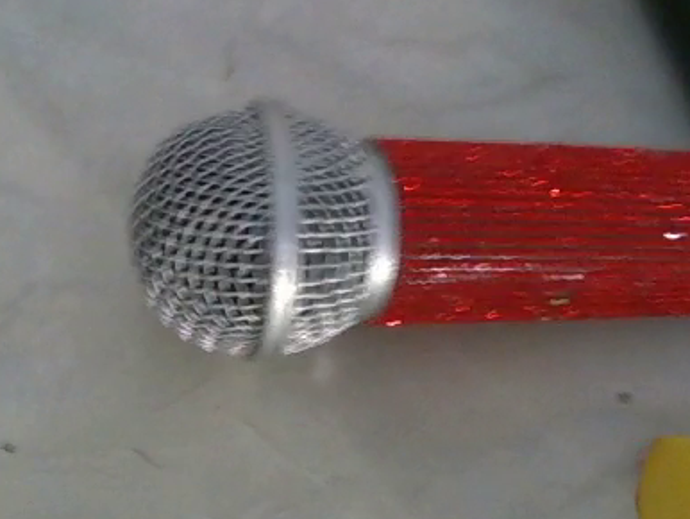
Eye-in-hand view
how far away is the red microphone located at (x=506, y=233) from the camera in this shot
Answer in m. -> Estimated at 0.136 metres.
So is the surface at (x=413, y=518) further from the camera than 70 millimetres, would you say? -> Yep
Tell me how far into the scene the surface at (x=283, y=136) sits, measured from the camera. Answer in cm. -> Around 12.5 centimetres.
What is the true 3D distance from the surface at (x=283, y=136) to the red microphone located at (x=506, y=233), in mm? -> 46 millimetres or so.
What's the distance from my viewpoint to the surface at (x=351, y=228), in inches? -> Looks like 4.9 inches.
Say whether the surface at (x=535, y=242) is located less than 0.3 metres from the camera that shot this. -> Yep
